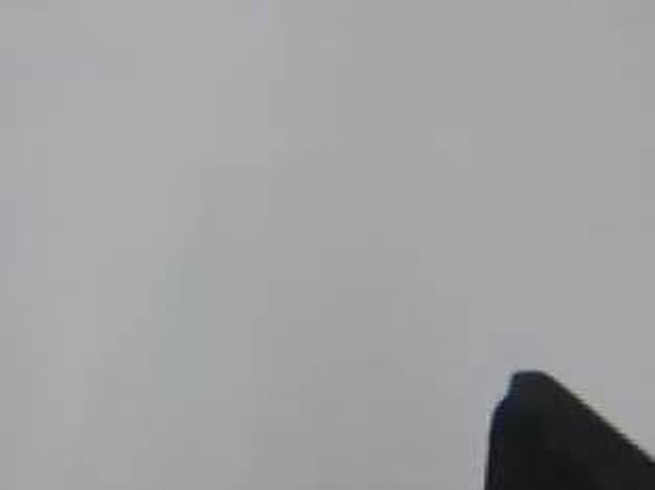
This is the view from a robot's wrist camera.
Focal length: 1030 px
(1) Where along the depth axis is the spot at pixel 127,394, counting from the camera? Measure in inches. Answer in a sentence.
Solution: From where the picture was taken, the spot at pixel 127,394 is about 14.3 in away.
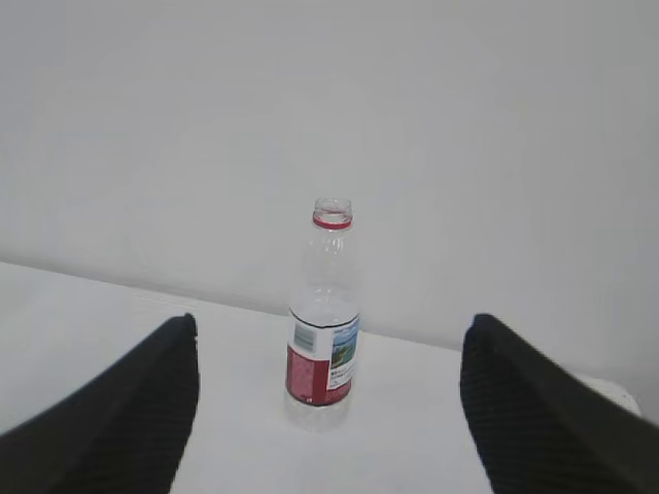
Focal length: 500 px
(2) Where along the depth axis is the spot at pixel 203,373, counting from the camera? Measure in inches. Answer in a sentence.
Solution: From where the picture was taken, the spot at pixel 203,373 is about 20.6 in away.
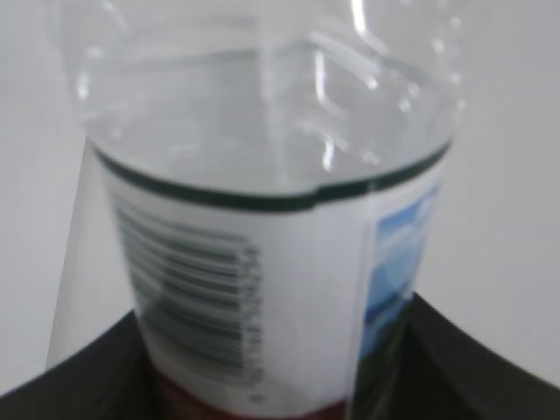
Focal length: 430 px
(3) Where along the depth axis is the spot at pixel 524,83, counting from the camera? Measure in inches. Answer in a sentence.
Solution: From where the picture was taken, the spot at pixel 524,83 is about 10.0 in away.
